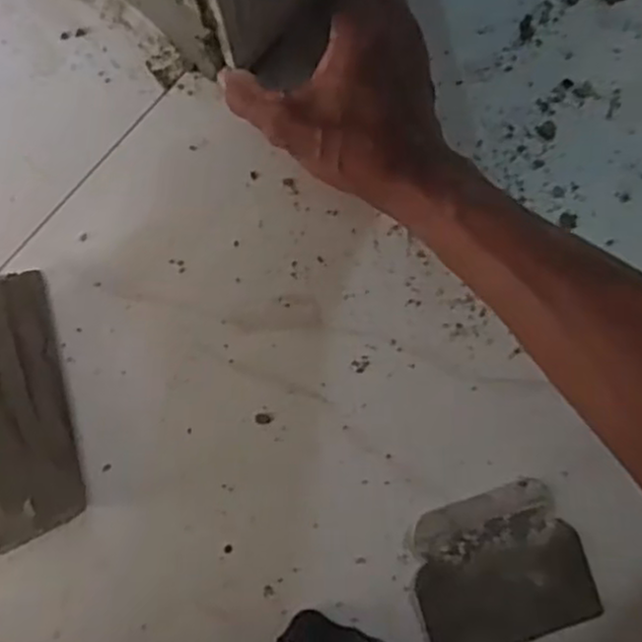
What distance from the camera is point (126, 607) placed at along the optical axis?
50.1 centimetres

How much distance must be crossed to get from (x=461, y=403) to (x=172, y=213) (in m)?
0.225

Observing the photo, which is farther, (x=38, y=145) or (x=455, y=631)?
(x=455, y=631)

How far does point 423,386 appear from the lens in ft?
1.632

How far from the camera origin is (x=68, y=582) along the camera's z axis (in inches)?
19.55

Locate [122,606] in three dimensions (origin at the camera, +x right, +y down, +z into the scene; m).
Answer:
(-0.128, 0.182, 0.501)

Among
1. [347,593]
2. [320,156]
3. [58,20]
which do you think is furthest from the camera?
[347,593]

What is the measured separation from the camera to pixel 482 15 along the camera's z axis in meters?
0.478

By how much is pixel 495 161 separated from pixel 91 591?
381 mm

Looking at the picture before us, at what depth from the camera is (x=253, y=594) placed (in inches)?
19.87

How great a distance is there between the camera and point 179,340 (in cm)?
48.7

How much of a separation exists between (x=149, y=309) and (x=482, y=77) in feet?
0.871

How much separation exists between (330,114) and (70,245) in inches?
7.64

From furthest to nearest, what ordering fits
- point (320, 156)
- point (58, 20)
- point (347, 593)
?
point (347, 593) > point (58, 20) > point (320, 156)

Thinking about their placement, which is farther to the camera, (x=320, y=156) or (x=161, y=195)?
(x=161, y=195)

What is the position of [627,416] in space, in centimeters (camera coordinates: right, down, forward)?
(13.0, 4.0, 33.2)

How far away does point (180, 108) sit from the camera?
470 millimetres

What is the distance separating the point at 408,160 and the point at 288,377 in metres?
0.171

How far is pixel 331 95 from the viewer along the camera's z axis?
0.401 m

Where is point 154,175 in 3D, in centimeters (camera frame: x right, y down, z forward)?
(-10.8, -9.5, 47.4)

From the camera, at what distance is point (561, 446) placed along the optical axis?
511mm

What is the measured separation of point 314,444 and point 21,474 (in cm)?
18.1
